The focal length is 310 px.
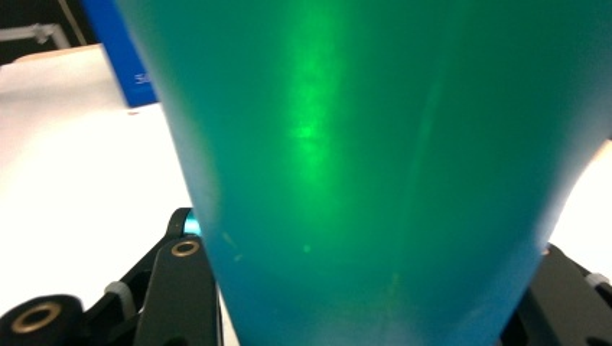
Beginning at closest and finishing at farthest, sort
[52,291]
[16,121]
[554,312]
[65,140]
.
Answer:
1. [554,312]
2. [52,291]
3. [65,140]
4. [16,121]

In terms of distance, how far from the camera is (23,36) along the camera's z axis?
4.935 ft

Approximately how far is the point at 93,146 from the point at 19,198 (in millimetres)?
71

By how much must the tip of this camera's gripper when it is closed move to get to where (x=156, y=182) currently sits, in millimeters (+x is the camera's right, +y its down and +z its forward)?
(-132, -1, 146)

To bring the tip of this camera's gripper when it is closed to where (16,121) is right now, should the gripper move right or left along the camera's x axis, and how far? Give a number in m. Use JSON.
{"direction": "left", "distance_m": 0.309}

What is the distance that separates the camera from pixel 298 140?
0.043 meters

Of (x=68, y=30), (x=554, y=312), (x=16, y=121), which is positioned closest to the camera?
(x=554, y=312)

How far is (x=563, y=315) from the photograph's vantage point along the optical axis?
63 millimetres

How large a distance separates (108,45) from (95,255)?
208 millimetres

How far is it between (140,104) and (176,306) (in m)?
0.338

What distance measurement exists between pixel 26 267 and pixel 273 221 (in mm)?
236

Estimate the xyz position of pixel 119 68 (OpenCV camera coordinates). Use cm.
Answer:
(-18.8, -10.7, 31.6)

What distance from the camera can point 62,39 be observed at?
5.170ft

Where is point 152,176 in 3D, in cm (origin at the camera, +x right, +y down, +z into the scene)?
(-12.9, 0.3, 26.4)

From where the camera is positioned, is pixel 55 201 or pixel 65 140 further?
pixel 65 140

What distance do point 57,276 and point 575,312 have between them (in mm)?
252

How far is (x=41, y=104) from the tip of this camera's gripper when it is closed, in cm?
39.7

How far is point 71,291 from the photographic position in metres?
0.188

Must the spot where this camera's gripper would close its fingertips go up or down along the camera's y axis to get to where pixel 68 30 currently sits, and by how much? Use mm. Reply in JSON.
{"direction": "up", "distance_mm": 756}

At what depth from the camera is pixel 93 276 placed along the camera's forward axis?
19.6cm

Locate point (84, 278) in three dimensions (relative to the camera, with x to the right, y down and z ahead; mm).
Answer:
(-138, 66, 195)

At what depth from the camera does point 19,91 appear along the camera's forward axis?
1.223ft

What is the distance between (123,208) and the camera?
0.781 feet

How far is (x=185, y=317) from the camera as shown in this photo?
0.061 meters

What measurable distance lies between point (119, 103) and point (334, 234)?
0.382 meters

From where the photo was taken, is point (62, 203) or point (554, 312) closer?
point (554, 312)

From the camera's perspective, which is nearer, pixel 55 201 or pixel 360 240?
pixel 360 240
